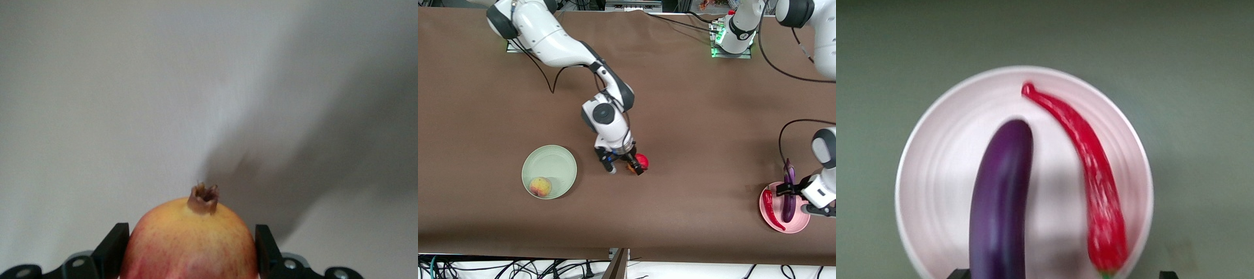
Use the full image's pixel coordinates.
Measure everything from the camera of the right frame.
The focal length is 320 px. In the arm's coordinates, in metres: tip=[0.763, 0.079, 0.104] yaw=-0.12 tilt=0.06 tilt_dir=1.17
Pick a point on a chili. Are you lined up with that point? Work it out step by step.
Chili: pixel (1096, 194)
Going straight down, the gripper lands at: (1072, 226)
Gap right in the picture ≈ 0.020 m
Gap up in the picture ≈ 0.031 m
Picture right, in the arm's axes = (cos(yaw), sin(yaw)) = (cos(-0.12), sin(-0.12)) = (0.993, -0.120)
Picture up, in the arm's axes = (-sin(yaw), cos(yaw)) = (0.120, 0.993)
Move = gap right * picture right + gap up * picture up = 0.020 * (0.993, -0.120) + 0.031 * (0.120, 0.993) = (0.024, 0.028) m
Target = tip + move = (0.763, 0.079) + (0.024, 0.028) = (0.787, 0.107) m
Length of the move = sqrt(0.024^2 + 0.028^2) = 0.037 m
Lined up (within 0.02 m)? 0.037 >= 0.02, so no
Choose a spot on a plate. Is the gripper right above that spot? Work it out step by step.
Plate: pixel (928, 194)
Going straight down, the gripper lands at: (1072, 226)
Gap right in the picture ≈ -0.117 m
Gap up in the picture ≈ 0.031 m
Picture right, in the arm's axes = (cos(yaw), sin(yaw)) = (cos(-0.12), sin(-0.12)) = (0.993, -0.120)
Picture up, in the arm's axes = (-sin(yaw), cos(yaw)) = (0.120, 0.993)
Move = gap right * picture right + gap up * picture up = -0.117 * (0.993, -0.120) + 0.031 * (0.120, 0.993) = (-0.112, 0.045) m
Target = tip + move = (0.763, 0.079) + (-0.112, 0.045) = (0.651, 0.124) m
Length of the move = sqrt((-0.112)^2 + 0.045^2) = 0.121 m
Lined up (within 0.02 m)? 0.121 >= 0.02, so no
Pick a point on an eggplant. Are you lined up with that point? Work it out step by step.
Eggplant: pixel (998, 227)
Going straight down, the gripper lands at: (1072, 226)
Gap right in the picture ≈ -0.051 m
Gap up in the picture ≈ 0.012 m
Picture right, in the arm's axes = (cos(yaw), sin(yaw)) = (cos(-0.12), sin(-0.12)) = (0.993, -0.120)
Picture up, in the arm's axes = (-sin(yaw), cos(yaw)) = (0.120, 0.993)
Move = gap right * picture right + gap up * picture up = -0.051 * (0.993, -0.120) + 0.012 * (0.120, 0.993) = (-0.049, 0.018) m
Target = tip + move = (0.763, 0.079) + (-0.049, 0.018) = (0.714, 0.097) m
Length of the move = sqrt((-0.049)^2 + 0.018^2) = 0.052 m
Lined up (within 0.02 m)? 0.052 >= 0.02, so no
